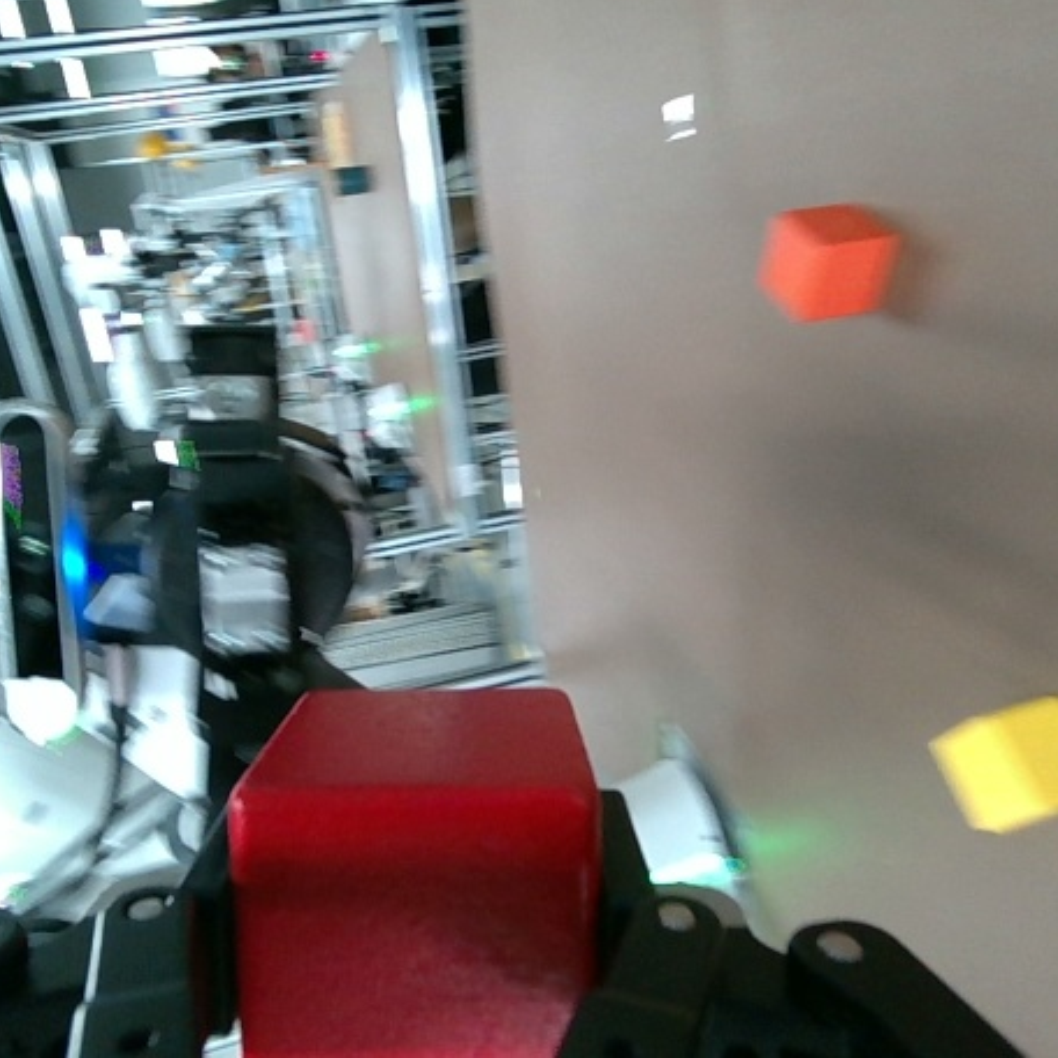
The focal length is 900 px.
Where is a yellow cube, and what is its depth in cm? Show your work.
Position in the image: (1031, 762)
Endpoints: (1012, 708), (1047, 818)
Size in the image = √((1047 − 1012)² + (818 − 708)²) = 115 px
Real size ≈ 5.4 cm
Depth = focal length × real size / size in the image = 900 × 5.4 / 115 = 42.3 cm
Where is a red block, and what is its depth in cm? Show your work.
Position in the image: (416, 831)
Endpoints: (233, 873), (597, 873)
Size in the image = 597 − 233 = 364 px
Real size ≈ 5.0 cm
Depth = focal length × real size / size in the image = 900 × 5.0 / 364 = 12.4 cm
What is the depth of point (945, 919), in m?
0.59
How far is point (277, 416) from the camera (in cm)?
29.6
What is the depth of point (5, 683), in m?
0.36
